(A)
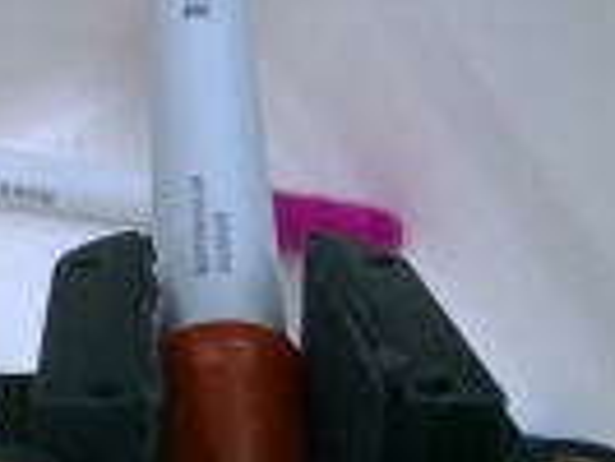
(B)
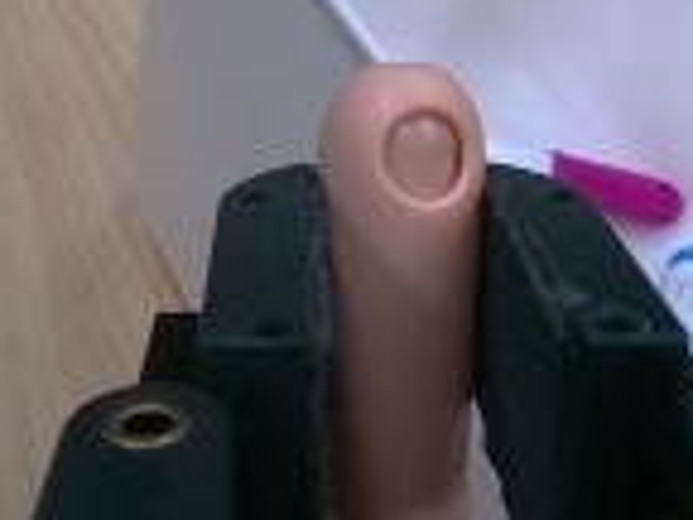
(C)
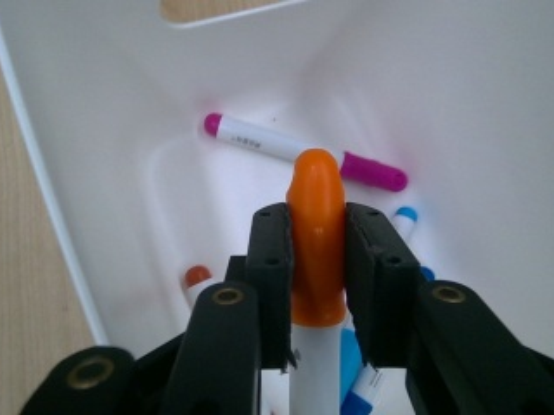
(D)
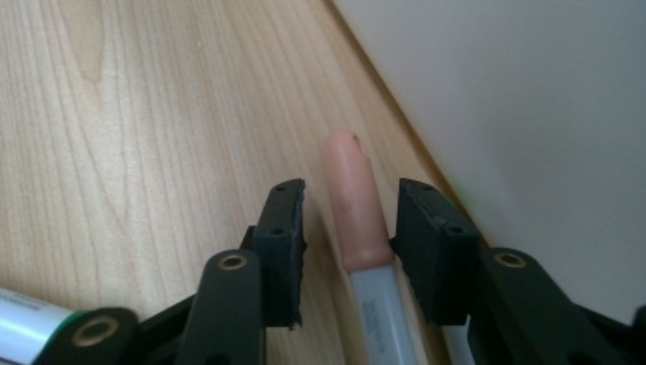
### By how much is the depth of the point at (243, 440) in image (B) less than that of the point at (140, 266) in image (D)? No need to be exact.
3 centimeters

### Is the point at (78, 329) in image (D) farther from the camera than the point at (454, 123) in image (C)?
No

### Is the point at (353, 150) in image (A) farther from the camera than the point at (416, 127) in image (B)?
Yes

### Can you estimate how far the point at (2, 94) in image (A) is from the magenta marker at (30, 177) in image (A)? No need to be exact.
3 centimeters

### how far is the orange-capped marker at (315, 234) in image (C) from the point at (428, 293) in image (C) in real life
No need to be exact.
3 centimeters

